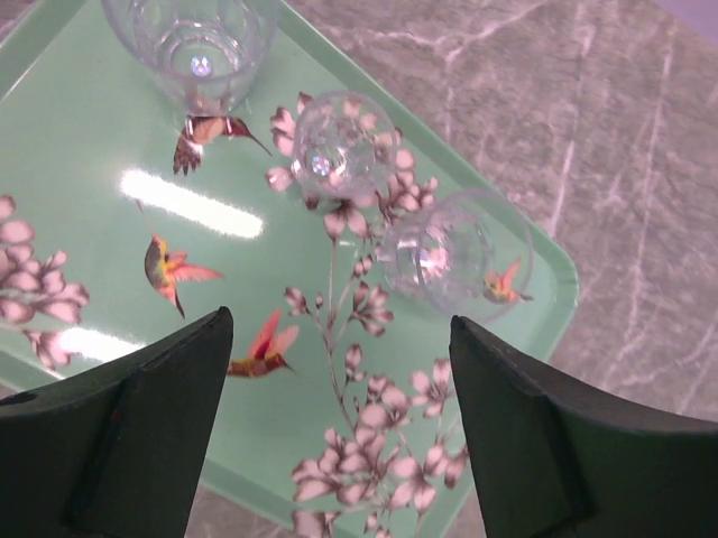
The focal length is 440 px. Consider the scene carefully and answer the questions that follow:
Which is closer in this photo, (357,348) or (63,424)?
(63,424)

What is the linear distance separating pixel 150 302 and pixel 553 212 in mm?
345

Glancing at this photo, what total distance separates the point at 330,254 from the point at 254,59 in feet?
0.48

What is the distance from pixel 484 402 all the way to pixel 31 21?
0.33 metres

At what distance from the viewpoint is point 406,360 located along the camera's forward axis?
35.7cm

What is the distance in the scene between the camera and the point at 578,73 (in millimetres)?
401

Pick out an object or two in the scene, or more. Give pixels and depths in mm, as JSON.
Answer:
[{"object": "tray", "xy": [68, 167], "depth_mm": 281}]

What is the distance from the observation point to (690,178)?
449mm

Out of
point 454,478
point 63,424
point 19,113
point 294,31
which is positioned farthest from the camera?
point 454,478

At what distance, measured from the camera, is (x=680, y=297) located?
453 millimetres

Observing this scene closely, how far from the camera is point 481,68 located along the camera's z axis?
372mm

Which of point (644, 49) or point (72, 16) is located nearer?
point (72, 16)

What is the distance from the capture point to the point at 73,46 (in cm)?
27.9

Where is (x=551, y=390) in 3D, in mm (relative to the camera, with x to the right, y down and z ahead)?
(37, 23, 84)

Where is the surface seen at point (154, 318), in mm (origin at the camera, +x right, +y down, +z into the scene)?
(-139, 32, 300)

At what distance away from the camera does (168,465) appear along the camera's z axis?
0.10 m

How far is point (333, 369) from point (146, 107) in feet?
0.75

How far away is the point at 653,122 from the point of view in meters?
0.43
